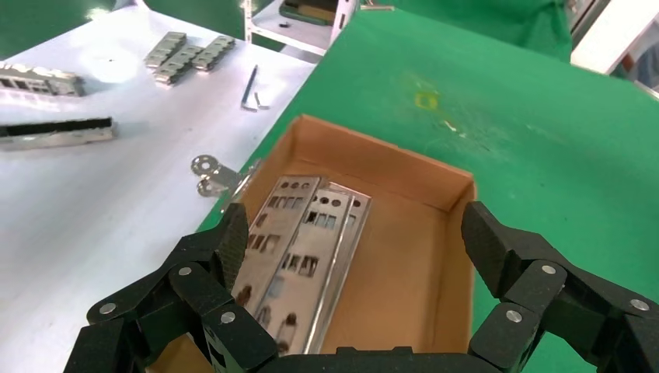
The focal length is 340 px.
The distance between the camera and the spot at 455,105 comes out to 0.461 meters.
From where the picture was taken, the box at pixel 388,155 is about 0.309 meters away.
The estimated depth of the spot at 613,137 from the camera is 0.466 meters.
